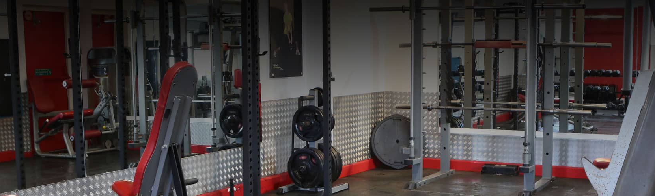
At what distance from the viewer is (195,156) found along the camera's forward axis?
18.7ft

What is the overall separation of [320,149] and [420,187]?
112 cm

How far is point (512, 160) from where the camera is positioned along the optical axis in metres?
7.63

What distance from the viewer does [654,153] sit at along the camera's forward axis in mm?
2197

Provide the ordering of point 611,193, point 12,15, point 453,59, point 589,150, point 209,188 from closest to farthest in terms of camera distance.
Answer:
1. point 611,193
2. point 12,15
3. point 209,188
4. point 589,150
5. point 453,59

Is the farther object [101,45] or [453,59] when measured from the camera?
[453,59]

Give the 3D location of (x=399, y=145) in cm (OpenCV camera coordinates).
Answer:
(85, 56, 793)

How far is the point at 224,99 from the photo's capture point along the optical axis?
21.1 feet

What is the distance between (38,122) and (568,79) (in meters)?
6.28

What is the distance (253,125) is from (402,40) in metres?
3.09

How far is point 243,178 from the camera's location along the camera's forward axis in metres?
5.69

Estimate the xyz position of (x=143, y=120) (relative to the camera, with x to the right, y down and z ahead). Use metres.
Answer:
(-2.00, 0.24, 7.35)

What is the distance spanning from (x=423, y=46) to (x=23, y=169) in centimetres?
428

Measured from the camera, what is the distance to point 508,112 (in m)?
12.3

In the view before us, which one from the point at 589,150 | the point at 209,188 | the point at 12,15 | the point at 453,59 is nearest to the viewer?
the point at 12,15

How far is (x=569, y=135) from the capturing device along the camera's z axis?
733 centimetres

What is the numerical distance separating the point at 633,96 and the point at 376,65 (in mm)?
5823

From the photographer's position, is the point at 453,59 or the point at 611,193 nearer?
the point at 611,193

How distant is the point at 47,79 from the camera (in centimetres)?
830

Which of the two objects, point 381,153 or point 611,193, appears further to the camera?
point 381,153

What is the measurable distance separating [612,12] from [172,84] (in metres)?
11.1

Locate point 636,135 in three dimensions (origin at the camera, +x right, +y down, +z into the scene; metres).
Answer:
(1.03, 0.12, 2.23)

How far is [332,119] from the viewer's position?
6.64 meters
